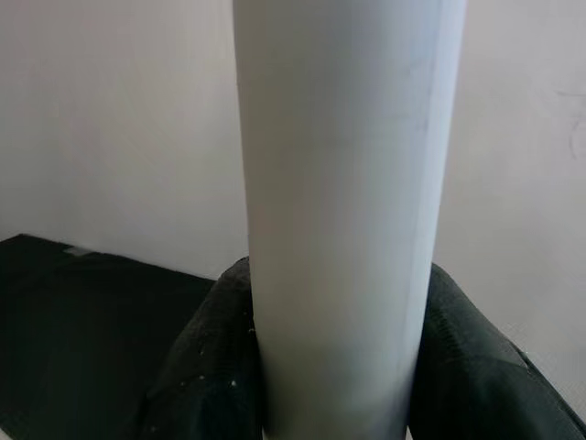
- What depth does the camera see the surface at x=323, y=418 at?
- 6.4 centimeters.
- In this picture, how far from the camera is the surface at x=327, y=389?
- 6.2 centimeters.
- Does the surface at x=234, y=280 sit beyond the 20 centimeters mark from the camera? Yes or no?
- No.
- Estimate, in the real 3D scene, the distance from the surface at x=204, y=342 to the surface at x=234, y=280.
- 1.7 centimeters.
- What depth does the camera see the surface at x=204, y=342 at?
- 6.1 centimeters.
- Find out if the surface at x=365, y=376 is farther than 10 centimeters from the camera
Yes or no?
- No.
